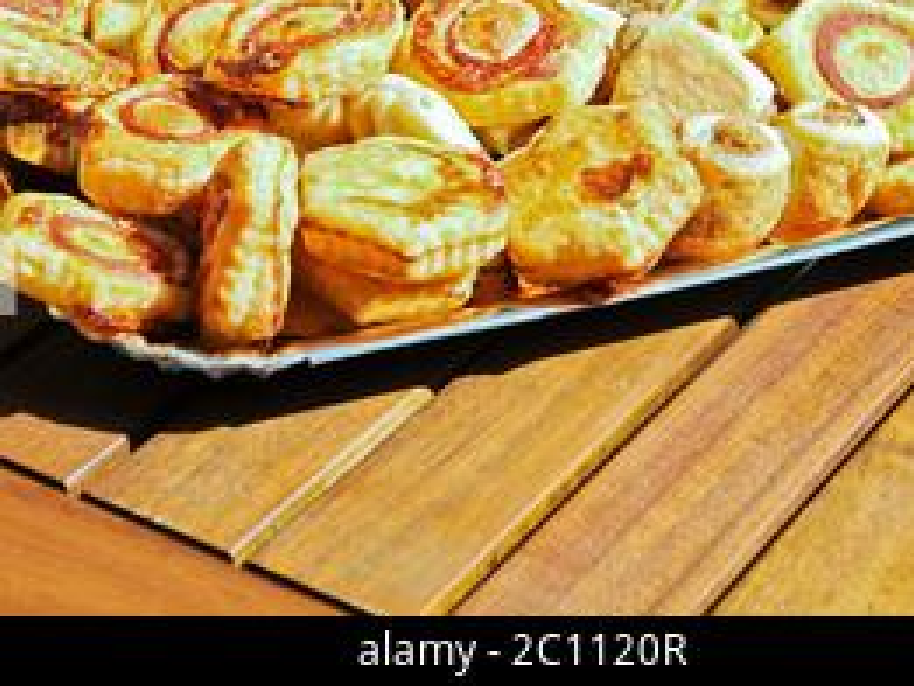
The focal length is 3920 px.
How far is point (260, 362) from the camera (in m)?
0.88
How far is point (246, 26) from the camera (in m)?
0.93
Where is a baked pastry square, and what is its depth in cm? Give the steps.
Location: (509, 50)
Edge pixels: (400, 50), (607, 54)
Size in the image = sqrt((607 - 400)^2 + (54 - 50)^2) = 207 px
Actual size ≈ 5.0 cm
Distance = focal length * actual size / size in the image = 3920 * 5.0 / 207 = 94.7 cm
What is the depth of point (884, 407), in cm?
90.7
